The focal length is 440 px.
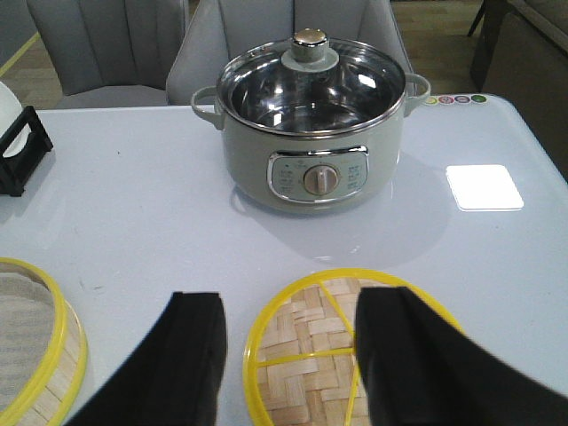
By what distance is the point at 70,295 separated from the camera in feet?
1.669

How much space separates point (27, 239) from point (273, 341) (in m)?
0.364

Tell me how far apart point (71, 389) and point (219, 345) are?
1.264 ft

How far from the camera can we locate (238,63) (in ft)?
1.927

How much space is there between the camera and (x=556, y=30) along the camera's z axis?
125.7 centimetres

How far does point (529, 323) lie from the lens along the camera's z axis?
1.520 feet

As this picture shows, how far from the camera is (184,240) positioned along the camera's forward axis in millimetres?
565

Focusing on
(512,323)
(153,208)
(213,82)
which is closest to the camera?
(512,323)

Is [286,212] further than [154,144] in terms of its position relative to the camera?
No

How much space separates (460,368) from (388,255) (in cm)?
47.2

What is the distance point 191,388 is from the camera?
7.8 cm

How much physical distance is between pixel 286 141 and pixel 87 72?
3.885 feet

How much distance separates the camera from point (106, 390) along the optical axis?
0.253 ft

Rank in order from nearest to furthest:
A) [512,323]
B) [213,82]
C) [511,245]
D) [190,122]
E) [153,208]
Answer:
[512,323]
[511,245]
[153,208]
[190,122]
[213,82]

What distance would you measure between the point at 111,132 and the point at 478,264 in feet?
1.957

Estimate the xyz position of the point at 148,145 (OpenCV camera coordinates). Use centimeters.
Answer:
(-21.5, -9.2, 71.2)

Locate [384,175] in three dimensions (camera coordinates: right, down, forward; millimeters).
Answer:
(132, -35, 558)

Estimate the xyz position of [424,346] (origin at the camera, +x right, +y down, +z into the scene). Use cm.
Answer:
(2.9, 2.9, 8.9)

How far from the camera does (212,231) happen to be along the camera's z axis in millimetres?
574

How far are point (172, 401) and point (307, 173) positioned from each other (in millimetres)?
434

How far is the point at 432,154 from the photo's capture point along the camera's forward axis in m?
0.670

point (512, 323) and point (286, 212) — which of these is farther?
point (286, 212)

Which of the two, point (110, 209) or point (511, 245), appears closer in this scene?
point (511, 245)
